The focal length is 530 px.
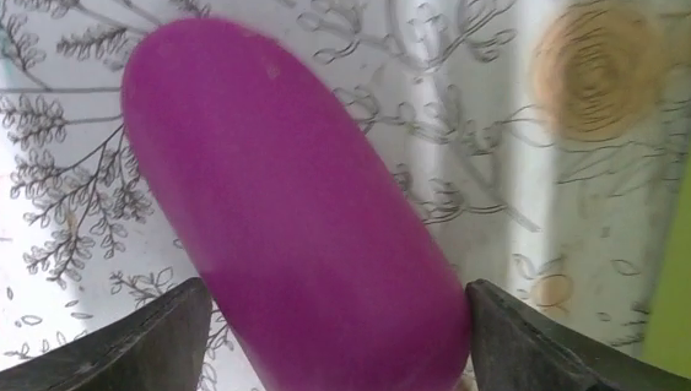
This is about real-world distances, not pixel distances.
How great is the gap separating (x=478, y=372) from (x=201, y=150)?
8.6 cm

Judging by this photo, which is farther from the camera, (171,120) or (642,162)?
(642,162)

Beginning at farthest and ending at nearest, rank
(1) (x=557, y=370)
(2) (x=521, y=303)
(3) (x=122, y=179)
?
(3) (x=122, y=179) → (2) (x=521, y=303) → (1) (x=557, y=370)

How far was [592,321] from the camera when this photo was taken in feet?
0.560

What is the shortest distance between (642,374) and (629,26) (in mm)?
104

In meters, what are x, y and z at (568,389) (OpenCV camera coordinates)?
(0.034, 0.029, 0.079)

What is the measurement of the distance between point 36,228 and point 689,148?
18.8 centimetres

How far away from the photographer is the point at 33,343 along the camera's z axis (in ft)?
0.497

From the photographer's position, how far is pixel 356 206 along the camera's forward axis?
123mm

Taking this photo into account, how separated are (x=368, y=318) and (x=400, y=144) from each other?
0.053 m

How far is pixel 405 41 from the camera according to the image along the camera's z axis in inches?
5.55

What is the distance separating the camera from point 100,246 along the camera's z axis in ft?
0.479

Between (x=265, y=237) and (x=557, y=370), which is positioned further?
(x=265, y=237)

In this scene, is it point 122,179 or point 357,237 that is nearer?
point 357,237

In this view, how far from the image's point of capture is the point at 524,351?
98mm

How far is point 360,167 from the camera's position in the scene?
0.129m

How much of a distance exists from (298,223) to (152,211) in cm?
5.0

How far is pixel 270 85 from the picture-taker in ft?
0.416

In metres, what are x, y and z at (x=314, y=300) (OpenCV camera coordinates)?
(-0.007, 0.023, 0.117)

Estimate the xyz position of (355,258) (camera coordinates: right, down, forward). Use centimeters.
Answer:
(0.2, 1.4, 11.9)

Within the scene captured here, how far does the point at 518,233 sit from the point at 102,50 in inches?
4.92

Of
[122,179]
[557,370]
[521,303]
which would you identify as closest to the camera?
[557,370]

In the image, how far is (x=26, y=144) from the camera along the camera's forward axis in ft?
0.449
